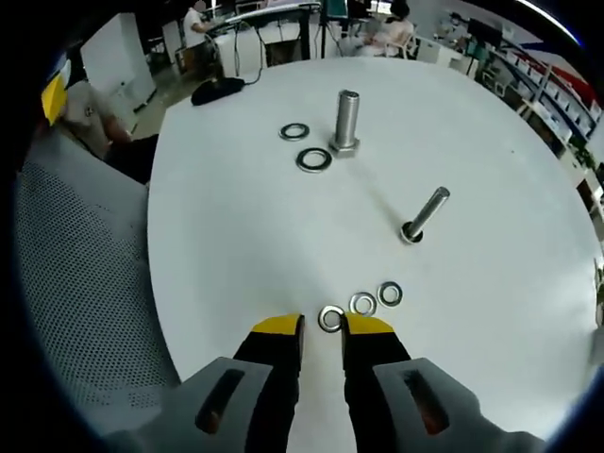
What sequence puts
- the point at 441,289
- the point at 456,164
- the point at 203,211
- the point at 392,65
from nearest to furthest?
the point at 441,289
the point at 203,211
the point at 456,164
the point at 392,65

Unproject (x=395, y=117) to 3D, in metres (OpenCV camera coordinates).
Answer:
(0.115, -0.155, 0.241)

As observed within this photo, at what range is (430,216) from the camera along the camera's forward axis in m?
0.118

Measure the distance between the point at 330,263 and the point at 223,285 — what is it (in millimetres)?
83

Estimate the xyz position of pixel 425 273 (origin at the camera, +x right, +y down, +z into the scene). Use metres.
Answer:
(0.085, 0.037, 0.137)

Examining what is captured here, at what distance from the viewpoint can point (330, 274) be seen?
0.455 ft

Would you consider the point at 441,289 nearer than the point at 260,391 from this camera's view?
No

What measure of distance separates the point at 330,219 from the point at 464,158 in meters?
0.215

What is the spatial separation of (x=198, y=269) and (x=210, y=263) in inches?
0.50

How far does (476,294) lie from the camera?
0.124 metres

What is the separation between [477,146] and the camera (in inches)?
8.82

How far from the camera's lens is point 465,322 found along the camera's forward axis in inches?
4.49

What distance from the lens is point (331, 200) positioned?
0.169m

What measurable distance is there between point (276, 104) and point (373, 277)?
0.271 meters

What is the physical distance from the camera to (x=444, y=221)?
0.519 ft

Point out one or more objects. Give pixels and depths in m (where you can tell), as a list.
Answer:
- thick bolt [345, 121]: 0.162 m
- thin threaded stud [425, 215]: 0.121 m
- round white table [490, 160]

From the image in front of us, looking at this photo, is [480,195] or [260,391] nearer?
[260,391]

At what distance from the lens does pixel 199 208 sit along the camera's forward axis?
168 millimetres
